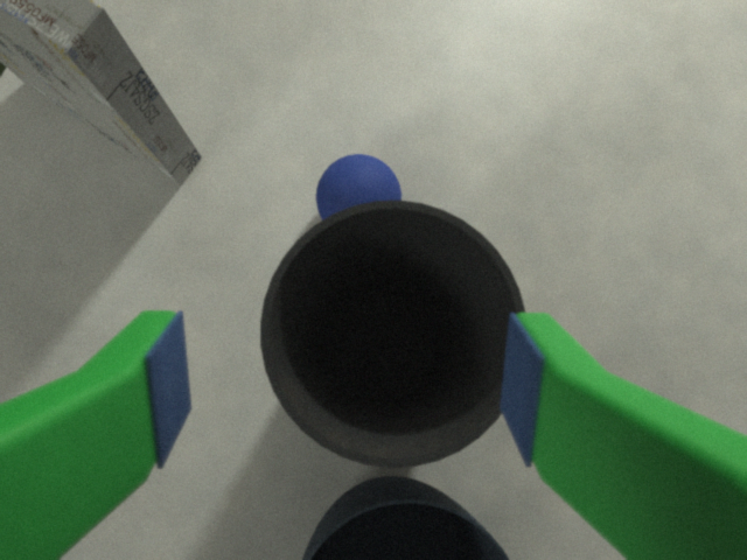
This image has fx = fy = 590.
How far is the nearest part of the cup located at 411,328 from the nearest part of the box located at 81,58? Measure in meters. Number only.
0.09

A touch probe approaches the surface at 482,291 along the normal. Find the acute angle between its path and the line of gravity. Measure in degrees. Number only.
83

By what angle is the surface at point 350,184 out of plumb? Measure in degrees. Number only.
79

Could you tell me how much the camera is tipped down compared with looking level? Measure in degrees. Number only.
80

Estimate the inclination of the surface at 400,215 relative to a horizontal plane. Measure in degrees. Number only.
82

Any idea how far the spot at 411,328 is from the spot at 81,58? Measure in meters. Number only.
0.19

